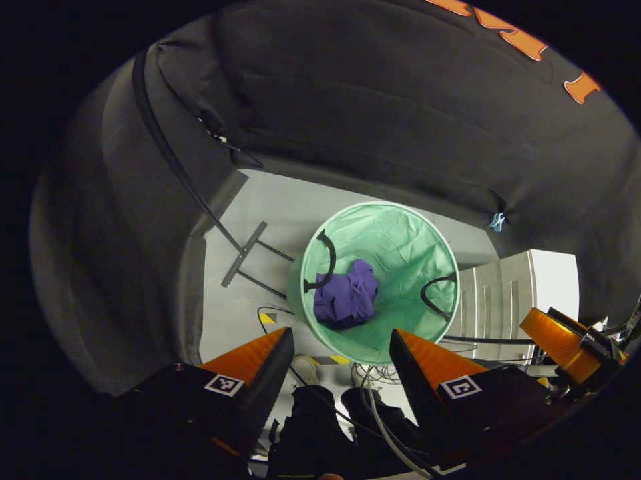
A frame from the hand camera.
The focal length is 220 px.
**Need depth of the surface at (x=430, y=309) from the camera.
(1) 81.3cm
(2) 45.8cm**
2

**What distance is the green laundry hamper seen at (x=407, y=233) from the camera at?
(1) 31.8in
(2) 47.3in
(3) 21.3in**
3

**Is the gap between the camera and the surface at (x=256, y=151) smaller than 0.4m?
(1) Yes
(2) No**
2

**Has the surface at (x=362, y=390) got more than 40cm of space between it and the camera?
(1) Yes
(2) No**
1

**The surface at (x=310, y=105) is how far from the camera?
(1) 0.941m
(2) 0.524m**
2

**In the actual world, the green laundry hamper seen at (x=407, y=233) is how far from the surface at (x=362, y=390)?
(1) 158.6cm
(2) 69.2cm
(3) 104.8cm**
2

